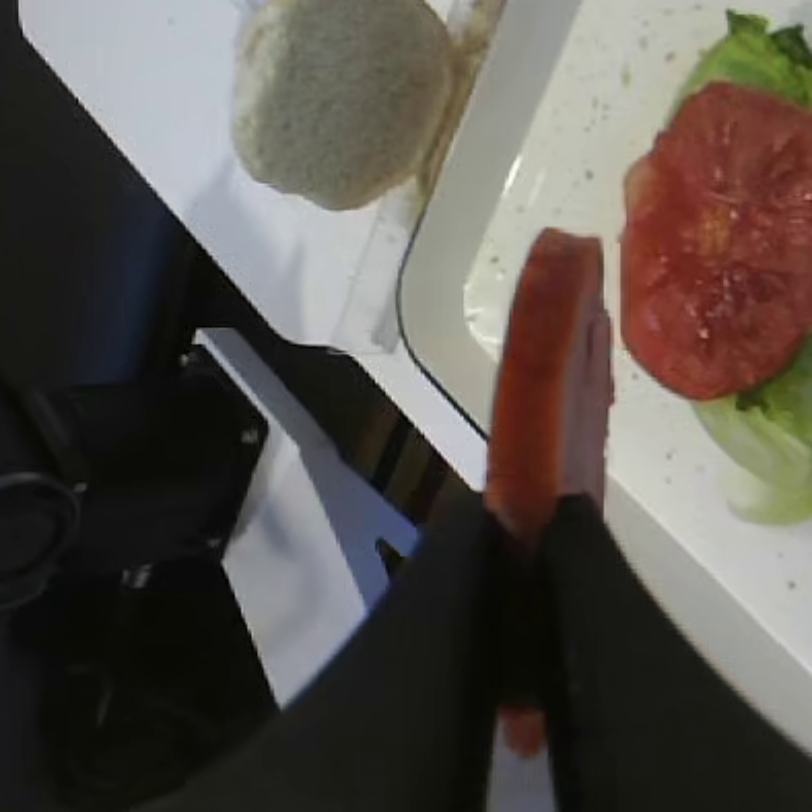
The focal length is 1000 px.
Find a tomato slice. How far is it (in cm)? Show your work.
Pixel: (747, 200)
Edge pixels: (646, 368), (811, 111)
Size in the image = √((811 - 646)² + (368 - 111)²) = 305 px
Actual size ≈ 7.9 cm
Distance from the camera = focal length × actual size / size in the image = 1000 × 7.9 / 305 = 25.9 cm
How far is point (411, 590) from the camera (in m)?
0.093
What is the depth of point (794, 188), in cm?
24.4
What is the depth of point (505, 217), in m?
0.363
